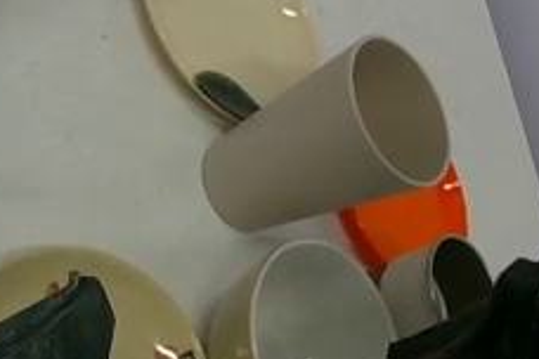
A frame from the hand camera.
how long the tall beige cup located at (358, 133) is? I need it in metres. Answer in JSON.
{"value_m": 0.142}

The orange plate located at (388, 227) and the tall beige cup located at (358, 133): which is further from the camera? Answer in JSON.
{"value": "orange plate"}

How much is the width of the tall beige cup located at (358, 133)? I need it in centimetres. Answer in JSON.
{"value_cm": 7.4}

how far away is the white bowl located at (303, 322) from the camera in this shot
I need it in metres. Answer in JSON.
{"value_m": 0.559}

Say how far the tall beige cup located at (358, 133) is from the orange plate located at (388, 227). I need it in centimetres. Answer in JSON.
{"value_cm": 20.5}

